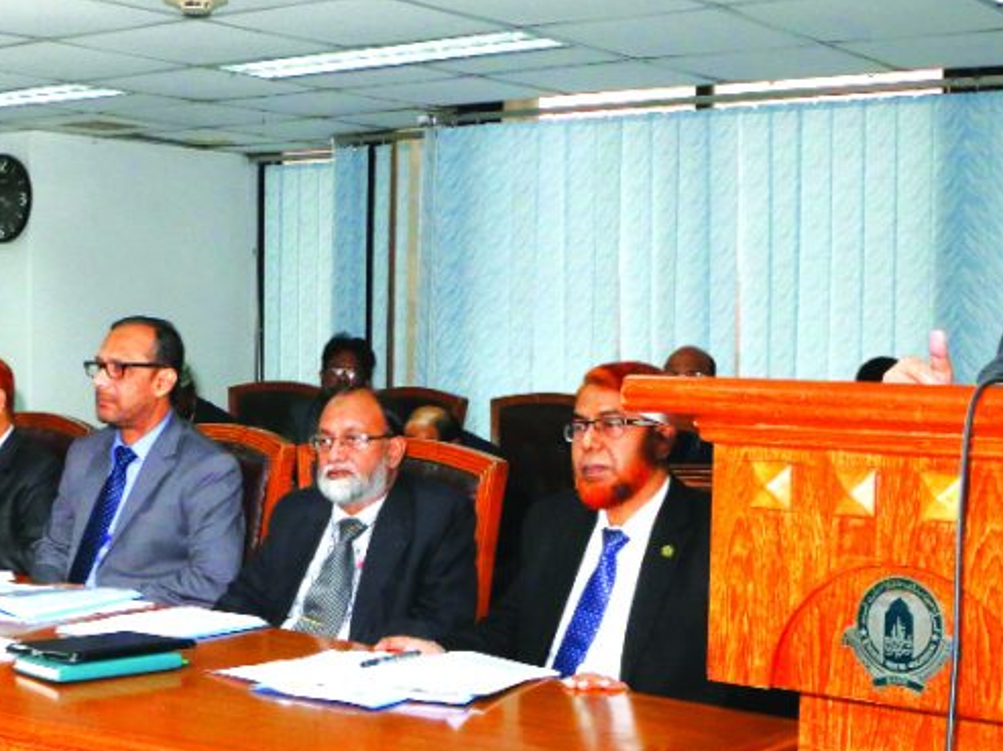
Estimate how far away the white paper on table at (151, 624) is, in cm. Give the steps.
Endpoints: (57, 631), (266, 625)
Physical size ≈ 37.0 cm
Size in the image = √((266 - 57)² + (631 - 625)²) = 209 px
Focal length ≈ 1540 px
Distance from the camera = focal length × physical size / size in the image = 1540 × 37.0 / 209 = 272.6 cm
